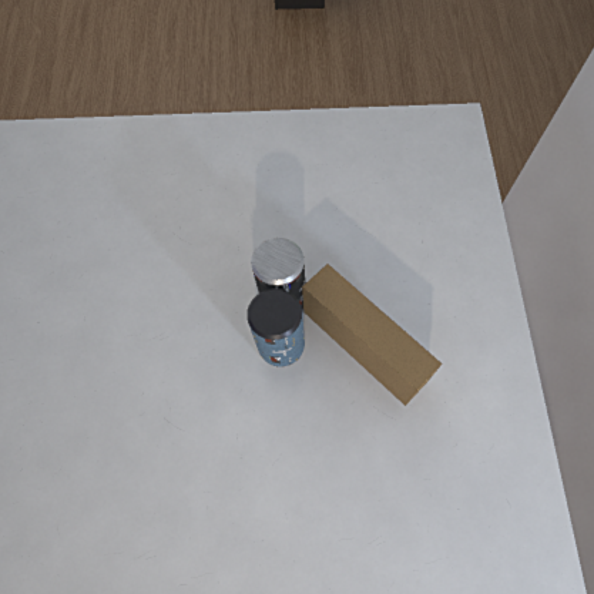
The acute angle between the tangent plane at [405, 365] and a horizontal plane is 1 degree.
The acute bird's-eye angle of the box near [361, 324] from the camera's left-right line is 46 degrees.
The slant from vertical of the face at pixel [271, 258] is 90 degrees.
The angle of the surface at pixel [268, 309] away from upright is 90 degrees.
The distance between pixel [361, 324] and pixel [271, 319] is 113 mm.
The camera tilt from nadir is 24 degrees.
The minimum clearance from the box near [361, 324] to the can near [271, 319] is 24 mm.
